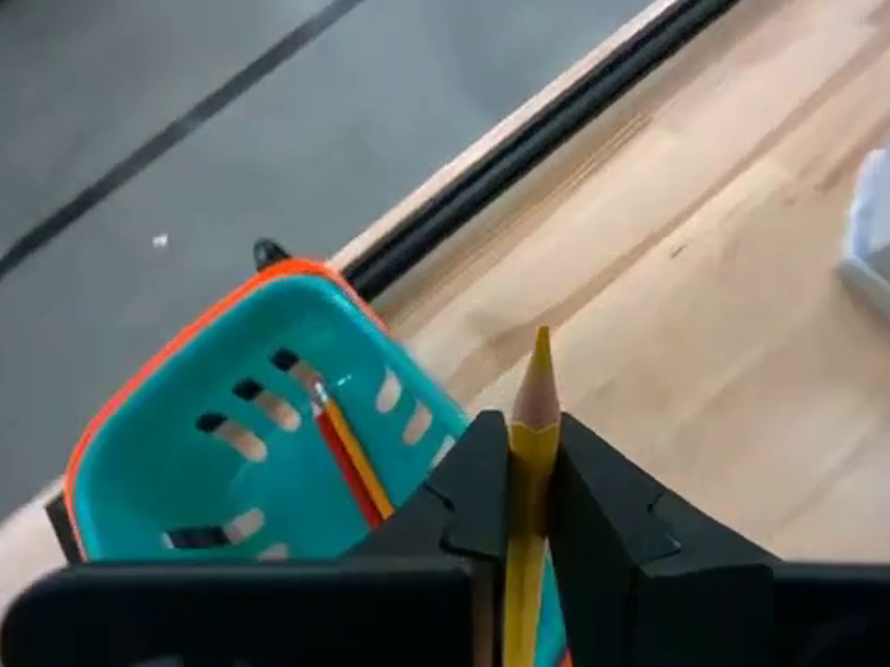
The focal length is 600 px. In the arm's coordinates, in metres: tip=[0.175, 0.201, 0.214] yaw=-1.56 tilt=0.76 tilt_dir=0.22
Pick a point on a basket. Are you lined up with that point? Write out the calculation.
Basket: pixel (162, 478)
Where the gripper would land if it went straight down: (587, 534)
Gap right in the image ≈ -0.216 m
Gap up in the image ≈ 0.027 m
Image right, in the arm's axes = (cos(yaw), sin(yaw)) = (cos(-1.56), sin(-1.56)) = (0.011, -1.000)
Image up, in the arm's axes = (-sin(yaw), cos(yaw)) = (1.000, 0.011)
Move = gap right × image right + gap up × image up = -0.216 × (0.011, -1.000) + 0.027 × (1.000, 0.011) = (0.025, 0.216) m
Target = tip + move = (0.175, 0.201) + (0.025, 0.216) = (0.200, 0.417) m
Distance to move = √(0.025² + 0.216²) = 0.217 m
Lined up (within 0.02 m)? 0.217 ≥ 0.02, so no
